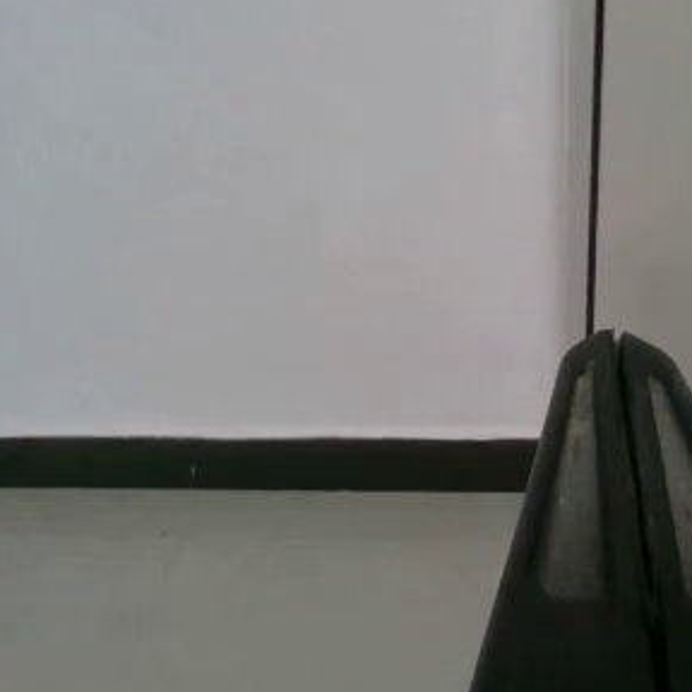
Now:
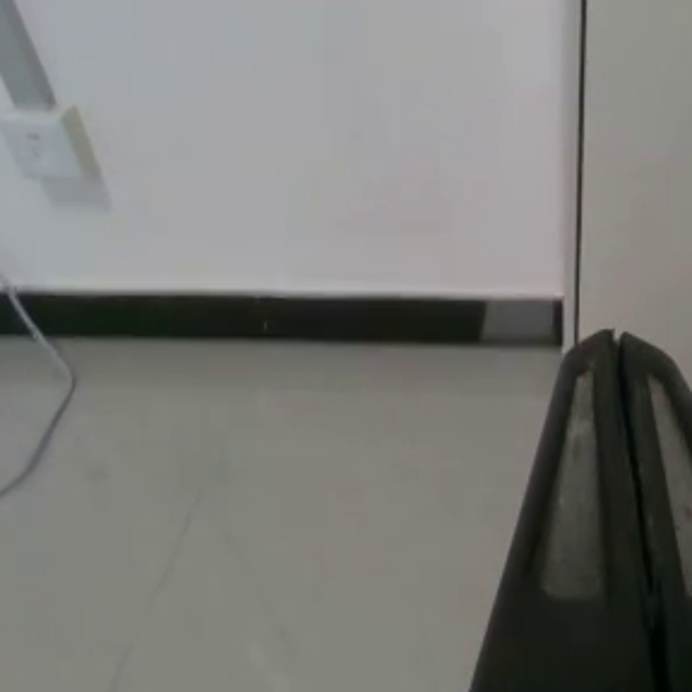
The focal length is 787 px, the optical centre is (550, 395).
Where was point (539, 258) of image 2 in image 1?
[529, 394]
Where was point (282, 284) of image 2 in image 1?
[208, 427]
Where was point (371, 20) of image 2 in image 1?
[299, 119]
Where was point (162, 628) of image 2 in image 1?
out of view
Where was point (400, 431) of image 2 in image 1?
[355, 624]
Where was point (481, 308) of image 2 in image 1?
[461, 450]
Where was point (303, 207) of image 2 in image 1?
[228, 342]
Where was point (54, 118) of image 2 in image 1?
out of view
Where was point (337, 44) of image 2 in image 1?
[257, 149]
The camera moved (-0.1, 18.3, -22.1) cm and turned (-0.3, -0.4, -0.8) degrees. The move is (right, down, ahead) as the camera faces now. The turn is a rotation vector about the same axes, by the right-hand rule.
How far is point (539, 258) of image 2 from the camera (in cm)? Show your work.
In image 1: (529, 394)
Lens distortion: small
Without the rotation = (529, 394) rotated by (0.3, 0.4, 0.8) degrees = (535, 390)
Parallax in y = 390 - 258 = 132 px
Pixels from centre = 390 - 395 = -5 px
Depth = (focal length × move down - pixels from centre × move ahead) / parallax = (787 × 18.3 - (-5) × (-22.1)) / 132 = (14402.1 - 110.5) / 132 = 14291.6 / 132 = 108.3 cm
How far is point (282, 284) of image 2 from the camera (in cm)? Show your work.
In image 1: (208, 427)
Lens distortion: small
Without the rotation = (208, 427) rotated by (0.3, 0.4, 0.8) degrees = (214, 418)
Parallax in y = 418 - 284 = 134 px
Pixels from centre = 418 - 395 = 23 px
Depth = (focal length × move down - pixels from centre × move ahead) / parallax = (787 × 18.3 - 23 × (-22.1)) / 134 = (14402.1 - (-508.3)) / 134 = 14910.4 / 134 = 111.3 cm
